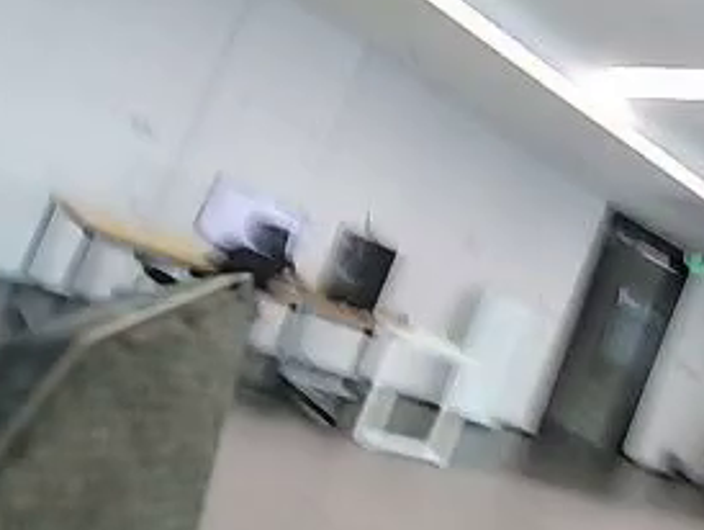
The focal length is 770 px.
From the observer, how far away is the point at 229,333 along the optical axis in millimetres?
97

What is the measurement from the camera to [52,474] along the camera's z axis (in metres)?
0.065

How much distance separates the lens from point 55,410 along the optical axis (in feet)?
0.215

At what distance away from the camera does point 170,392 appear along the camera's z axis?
82mm

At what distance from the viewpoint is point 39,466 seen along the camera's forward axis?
0.064m

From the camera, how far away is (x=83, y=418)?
0.069 m
